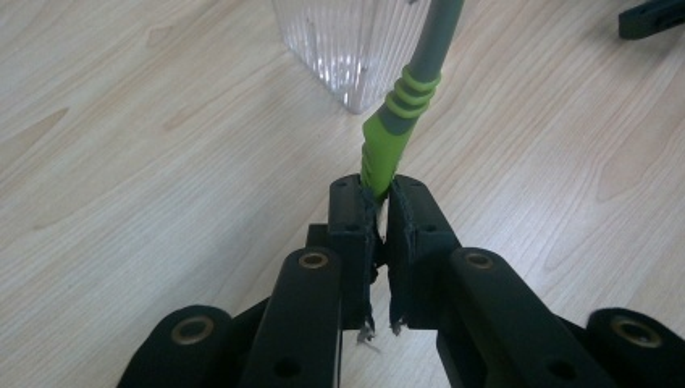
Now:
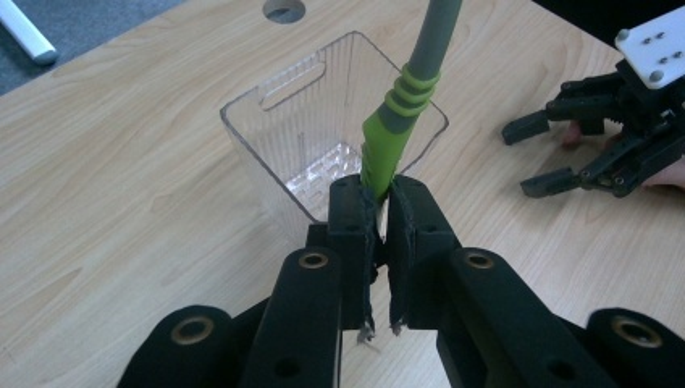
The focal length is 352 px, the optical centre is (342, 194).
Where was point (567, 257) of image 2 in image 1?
[667, 116]
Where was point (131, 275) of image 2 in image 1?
[129, 118]
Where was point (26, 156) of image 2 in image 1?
out of view
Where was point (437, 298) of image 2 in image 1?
on the gripper
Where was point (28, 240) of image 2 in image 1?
[1, 74]
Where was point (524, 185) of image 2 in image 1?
[624, 18]
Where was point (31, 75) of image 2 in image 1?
out of view
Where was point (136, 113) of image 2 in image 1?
out of view
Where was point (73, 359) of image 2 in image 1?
[69, 206]
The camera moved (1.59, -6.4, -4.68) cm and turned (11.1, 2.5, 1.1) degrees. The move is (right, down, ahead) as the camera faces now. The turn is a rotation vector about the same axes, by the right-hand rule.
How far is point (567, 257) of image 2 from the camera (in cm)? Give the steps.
In image 1: (667, 116)
Lens distortion: small
Corrected for the turn = (667, 116) rotated by (-11.1, -2.5, -1.1) degrees = (632, 181)
Parallax in y = 181 − 257 = -76 px
Pixels from centre = 181 − 194 = -13 px
Depth = (focal length × move down − pixels from centre × move ahead) ÷ parallax = (352 × (-6.4) − (-13) × (-4.68)) ÷ (-76) = (-2252.8 − 60.84) ÷ (-76) = -2313.64 ÷ (-76) = 30.4 cm
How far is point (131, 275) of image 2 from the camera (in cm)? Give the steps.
In image 1: (129, 118)
Lens distortion: small
Corrected for the turn = (129, 118) rotated by (-11.1, -2.5, -1.1) degrees = (112, 190)
Parallax in y = 190 − 275 = -85 px
Pixels from centre = 190 − 194 = -4 px
Depth = (focal length × move down − pixels from centre × move ahead) ÷ parallax = (352 × (-6.4) − (-4) × (-4.68)) ÷ (-85) = (-2252.8 − 18.72) ÷ (-85) = -2271.52 ÷ (-85) = 26.7 cm
